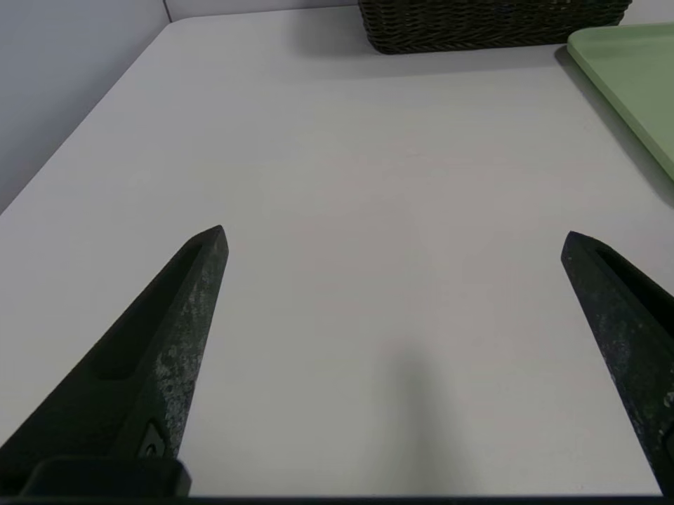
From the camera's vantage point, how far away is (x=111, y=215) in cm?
29.4

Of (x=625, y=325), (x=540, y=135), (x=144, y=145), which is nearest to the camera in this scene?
(x=625, y=325)

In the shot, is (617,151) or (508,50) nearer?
(617,151)

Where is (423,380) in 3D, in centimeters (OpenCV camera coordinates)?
(3.6, 5.4, 18.8)

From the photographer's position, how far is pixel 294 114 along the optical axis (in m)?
0.368

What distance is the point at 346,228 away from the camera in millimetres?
262

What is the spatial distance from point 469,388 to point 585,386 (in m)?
0.047

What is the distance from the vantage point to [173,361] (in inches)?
3.37

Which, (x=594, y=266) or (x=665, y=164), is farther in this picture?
(x=665, y=164)

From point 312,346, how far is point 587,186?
193 millimetres

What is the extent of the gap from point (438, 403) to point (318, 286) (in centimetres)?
8.4

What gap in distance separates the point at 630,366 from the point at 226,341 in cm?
16.9

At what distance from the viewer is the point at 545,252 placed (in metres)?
0.232

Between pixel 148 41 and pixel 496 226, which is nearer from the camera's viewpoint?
pixel 496 226

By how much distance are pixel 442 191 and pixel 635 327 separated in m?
0.199

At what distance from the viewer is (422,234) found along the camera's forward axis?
251 millimetres

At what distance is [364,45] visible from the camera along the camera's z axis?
0.458 m

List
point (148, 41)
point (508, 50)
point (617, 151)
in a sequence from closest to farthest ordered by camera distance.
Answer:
point (617, 151)
point (508, 50)
point (148, 41)

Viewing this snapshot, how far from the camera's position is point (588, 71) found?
1.168 ft

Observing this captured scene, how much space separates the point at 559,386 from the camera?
17.8cm

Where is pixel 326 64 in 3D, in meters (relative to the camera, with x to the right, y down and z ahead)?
(-0.010, -0.180, 0.435)

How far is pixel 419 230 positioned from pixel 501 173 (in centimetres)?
7.6

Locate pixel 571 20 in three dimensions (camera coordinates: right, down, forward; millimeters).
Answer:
(213, -211, 400)
